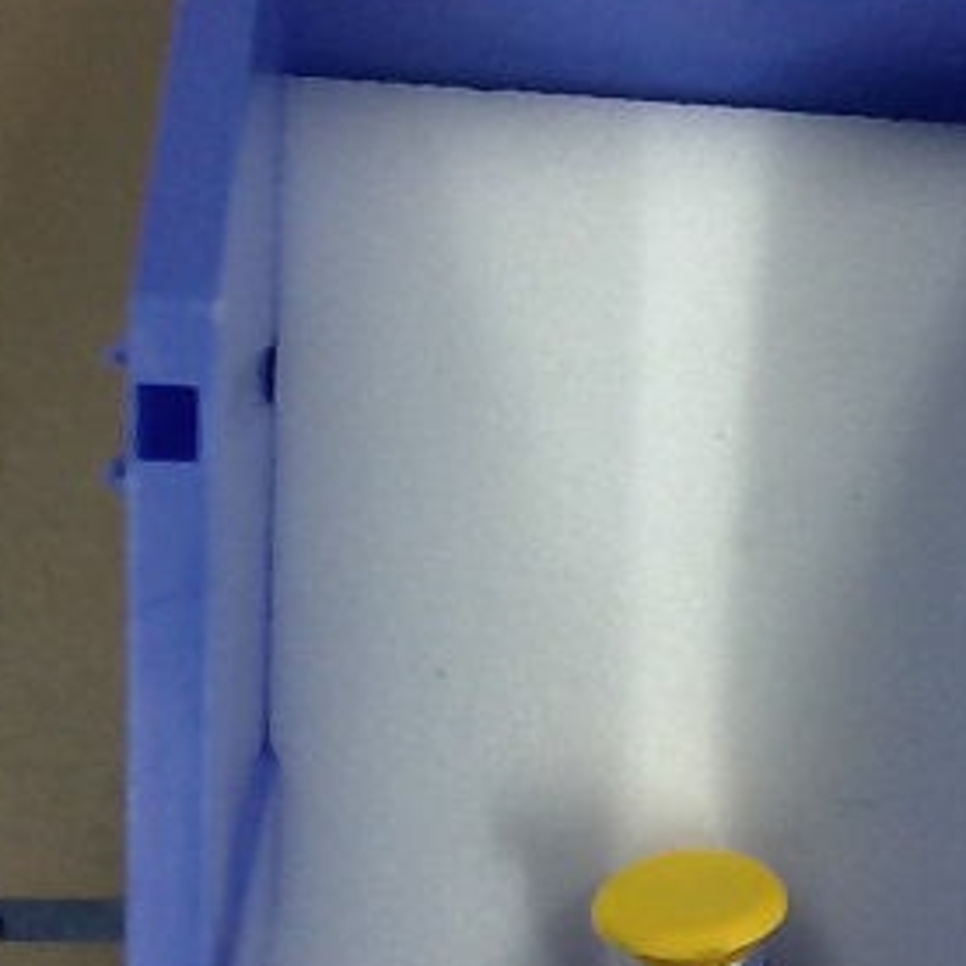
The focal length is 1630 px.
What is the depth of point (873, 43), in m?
0.31
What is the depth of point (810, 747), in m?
0.34
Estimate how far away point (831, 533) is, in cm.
33.9
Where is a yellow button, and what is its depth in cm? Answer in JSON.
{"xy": [691, 911], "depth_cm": 31.9}
